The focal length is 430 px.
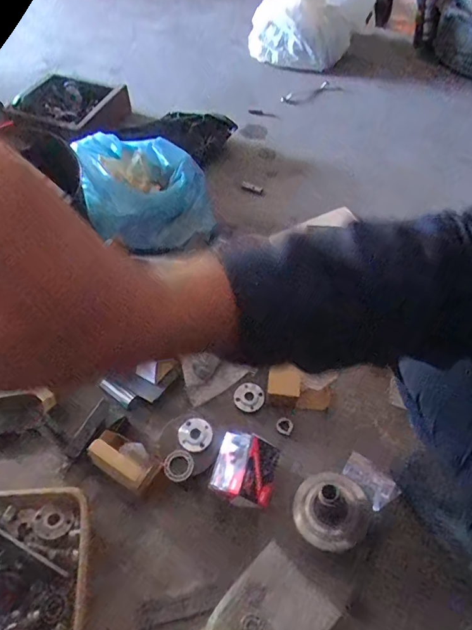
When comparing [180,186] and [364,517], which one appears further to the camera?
[180,186]

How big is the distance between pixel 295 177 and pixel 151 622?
88.3 centimetres

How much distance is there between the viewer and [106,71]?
1.400 m

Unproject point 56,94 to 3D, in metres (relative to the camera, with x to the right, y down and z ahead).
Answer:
(-0.491, -0.604, 1.180)

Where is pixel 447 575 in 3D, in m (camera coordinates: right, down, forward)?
(0.302, 0.370, 0.613)

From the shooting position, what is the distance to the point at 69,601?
1.966 feet

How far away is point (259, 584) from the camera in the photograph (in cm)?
62.3

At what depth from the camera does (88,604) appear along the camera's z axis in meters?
0.596

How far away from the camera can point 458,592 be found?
1.978 ft

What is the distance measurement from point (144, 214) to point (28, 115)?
1.870 feet

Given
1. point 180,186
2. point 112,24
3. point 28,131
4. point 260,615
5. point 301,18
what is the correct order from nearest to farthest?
1. point 260,615
2. point 180,186
3. point 28,131
4. point 301,18
5. point 112,24

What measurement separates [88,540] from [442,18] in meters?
1.811

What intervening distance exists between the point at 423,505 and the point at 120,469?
1.482 ft

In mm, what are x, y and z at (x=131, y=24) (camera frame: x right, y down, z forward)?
(-361, -1005, 1475)

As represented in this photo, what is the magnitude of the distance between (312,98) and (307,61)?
254 mm

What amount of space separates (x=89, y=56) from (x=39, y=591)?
1.437 metres

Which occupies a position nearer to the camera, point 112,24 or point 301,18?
point 301,18

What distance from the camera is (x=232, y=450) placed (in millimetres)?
677

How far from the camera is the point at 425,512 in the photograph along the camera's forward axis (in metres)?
0.640

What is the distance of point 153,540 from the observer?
0.670 m

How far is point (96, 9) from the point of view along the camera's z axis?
5.306 ft

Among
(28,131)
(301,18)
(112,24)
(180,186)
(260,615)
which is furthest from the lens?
(112,24)
